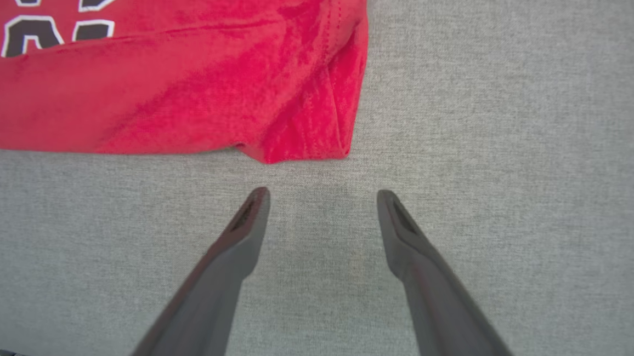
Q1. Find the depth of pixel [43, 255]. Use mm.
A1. 164 mm

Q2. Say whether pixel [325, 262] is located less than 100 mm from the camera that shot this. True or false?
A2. False

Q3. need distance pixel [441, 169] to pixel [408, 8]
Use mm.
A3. 89 mm

